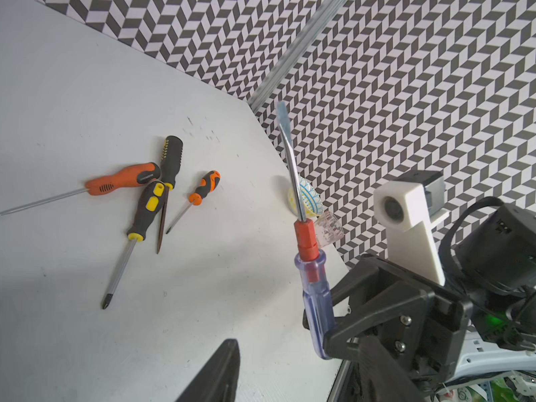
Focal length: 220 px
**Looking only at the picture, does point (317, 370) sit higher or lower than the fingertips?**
lower

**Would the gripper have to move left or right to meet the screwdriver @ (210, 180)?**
left

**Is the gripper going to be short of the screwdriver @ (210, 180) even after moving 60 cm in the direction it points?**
no

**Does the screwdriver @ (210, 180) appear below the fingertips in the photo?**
no

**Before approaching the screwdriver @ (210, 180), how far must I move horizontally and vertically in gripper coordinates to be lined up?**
left by 12.9 cm / down by 3.7 cm

